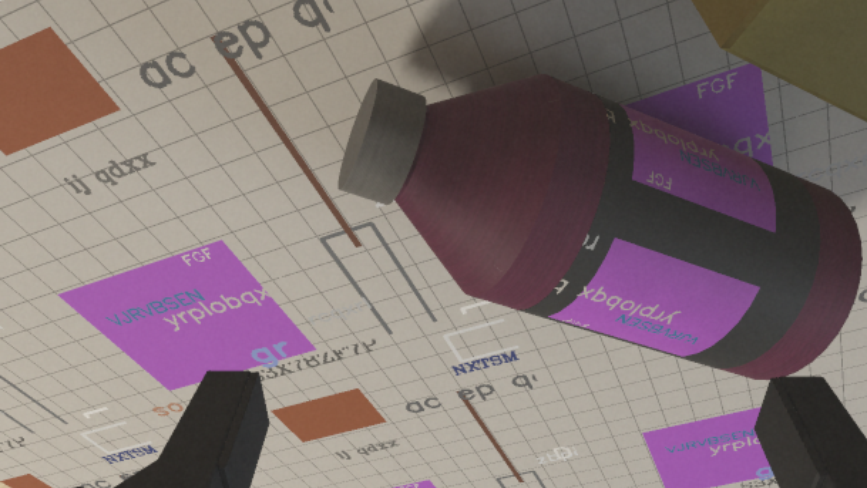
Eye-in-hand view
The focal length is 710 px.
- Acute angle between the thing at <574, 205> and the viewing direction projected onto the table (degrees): 67
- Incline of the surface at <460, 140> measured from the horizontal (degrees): 64
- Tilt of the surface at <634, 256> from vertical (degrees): 66
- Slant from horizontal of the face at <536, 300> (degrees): 19
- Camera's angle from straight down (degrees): 44
